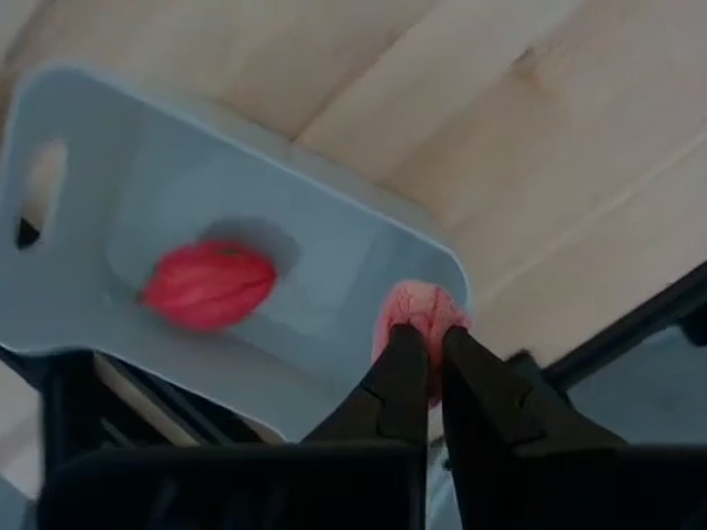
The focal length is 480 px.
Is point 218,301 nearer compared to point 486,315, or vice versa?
point 218,301

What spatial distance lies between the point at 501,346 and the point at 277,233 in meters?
0.15

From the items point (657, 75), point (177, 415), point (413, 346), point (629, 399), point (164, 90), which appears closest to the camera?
point (413, 346)

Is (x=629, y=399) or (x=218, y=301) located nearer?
(x=218, y=301)

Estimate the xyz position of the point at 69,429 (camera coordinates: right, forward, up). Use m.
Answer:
(-0.147, 0.256, -0.086)

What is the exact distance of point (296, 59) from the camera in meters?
0.25

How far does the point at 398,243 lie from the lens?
271 mm

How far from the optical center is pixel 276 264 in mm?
286

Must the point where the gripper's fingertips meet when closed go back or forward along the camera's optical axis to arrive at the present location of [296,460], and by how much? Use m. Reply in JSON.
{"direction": "back", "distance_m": 0.073}

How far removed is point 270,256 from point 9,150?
0.426 feet

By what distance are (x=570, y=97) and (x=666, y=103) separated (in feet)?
0.15

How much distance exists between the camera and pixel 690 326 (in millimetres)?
261

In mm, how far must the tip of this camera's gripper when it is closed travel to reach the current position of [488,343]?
188

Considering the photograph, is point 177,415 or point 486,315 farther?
point 177,415

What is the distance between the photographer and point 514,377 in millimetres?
76

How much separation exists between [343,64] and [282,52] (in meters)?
0.03

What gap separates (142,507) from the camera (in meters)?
0.04

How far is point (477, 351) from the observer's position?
9.0 cm

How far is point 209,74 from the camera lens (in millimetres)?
255

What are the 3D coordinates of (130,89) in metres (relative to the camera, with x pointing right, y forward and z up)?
(-0.086, 0.191, 0.068)

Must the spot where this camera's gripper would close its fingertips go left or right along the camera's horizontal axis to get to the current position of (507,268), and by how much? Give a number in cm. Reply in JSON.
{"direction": "right", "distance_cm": 7.0}

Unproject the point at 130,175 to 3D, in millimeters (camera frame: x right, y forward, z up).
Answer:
(-127, 281, 51)

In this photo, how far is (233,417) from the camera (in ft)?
1.05

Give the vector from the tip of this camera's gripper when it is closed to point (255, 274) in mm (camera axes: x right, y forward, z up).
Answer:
(-70, 152, 15)

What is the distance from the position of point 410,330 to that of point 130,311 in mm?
233

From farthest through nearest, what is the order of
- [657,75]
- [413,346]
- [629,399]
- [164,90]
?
[629,399], [164,90], [657,75], [413,346]

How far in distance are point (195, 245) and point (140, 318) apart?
61 millimetres
